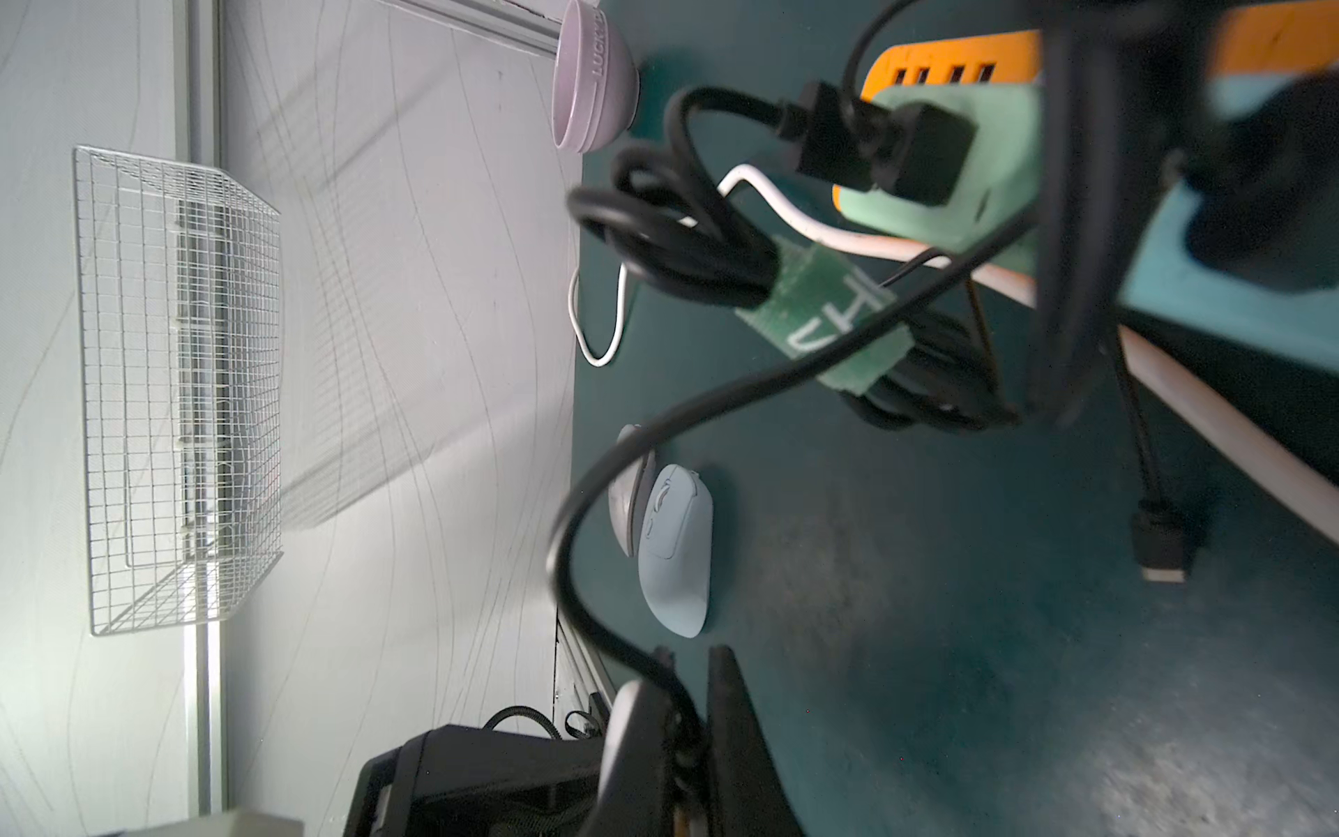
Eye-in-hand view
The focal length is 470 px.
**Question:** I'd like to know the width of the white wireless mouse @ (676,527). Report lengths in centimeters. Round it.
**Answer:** Around 5 centimeters.

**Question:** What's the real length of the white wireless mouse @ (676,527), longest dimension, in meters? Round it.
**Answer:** Around 0.10 meters.

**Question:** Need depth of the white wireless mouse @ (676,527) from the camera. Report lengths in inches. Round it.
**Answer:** Around 12 inches.

